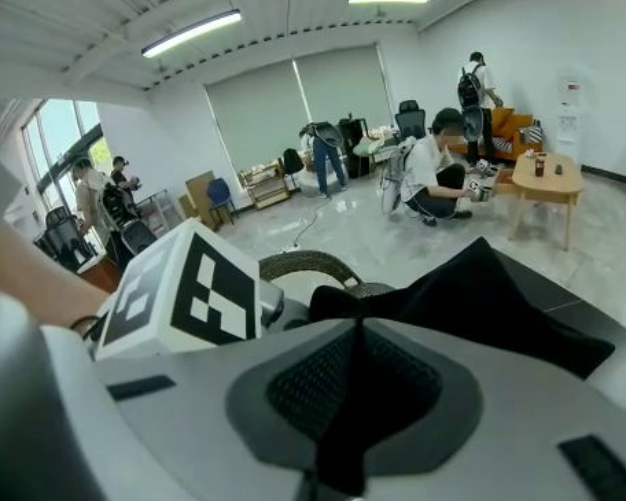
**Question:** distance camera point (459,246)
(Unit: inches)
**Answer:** 52

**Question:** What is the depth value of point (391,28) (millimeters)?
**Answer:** 2535

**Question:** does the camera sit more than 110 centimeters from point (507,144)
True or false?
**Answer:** true

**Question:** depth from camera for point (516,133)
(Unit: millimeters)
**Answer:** 1529

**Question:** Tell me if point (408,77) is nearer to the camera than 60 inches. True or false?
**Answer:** false

